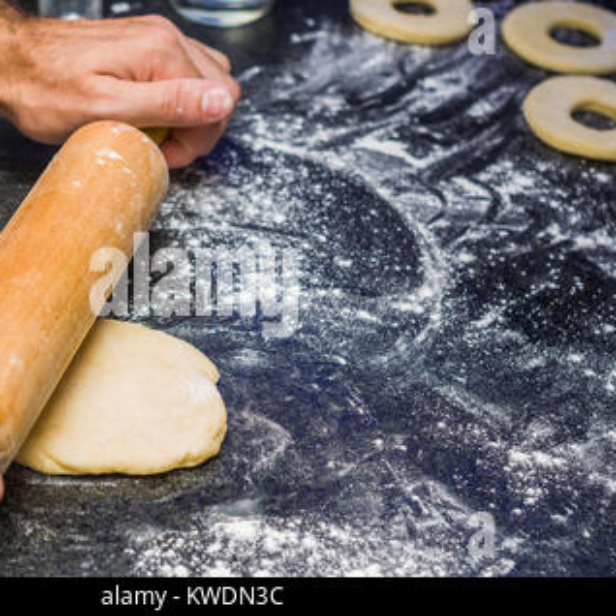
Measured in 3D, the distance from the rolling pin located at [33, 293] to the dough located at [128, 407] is 3.6 inches.
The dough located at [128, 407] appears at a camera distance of 32.1 inches.
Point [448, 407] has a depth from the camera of 33.2 inches.
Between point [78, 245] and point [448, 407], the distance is 9.5 inches.
